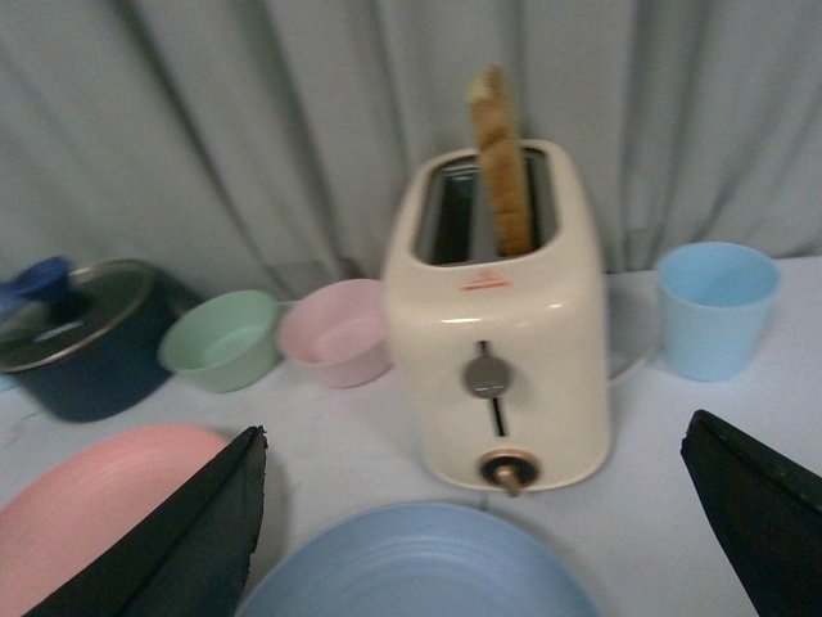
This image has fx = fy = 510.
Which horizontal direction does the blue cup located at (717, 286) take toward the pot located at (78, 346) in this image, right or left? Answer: left
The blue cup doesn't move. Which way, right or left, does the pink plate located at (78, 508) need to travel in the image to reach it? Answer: right
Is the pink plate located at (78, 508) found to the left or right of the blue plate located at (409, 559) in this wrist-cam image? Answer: left
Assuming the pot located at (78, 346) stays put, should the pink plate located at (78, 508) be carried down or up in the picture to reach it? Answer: up
